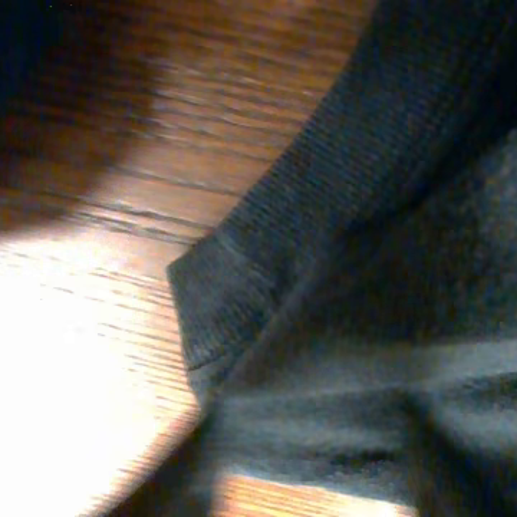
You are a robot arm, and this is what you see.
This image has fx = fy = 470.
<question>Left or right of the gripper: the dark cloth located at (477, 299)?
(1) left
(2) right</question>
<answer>(2)</answer>
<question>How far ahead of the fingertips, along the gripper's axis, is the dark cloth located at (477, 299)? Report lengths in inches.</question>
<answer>0.3 inches</answer>
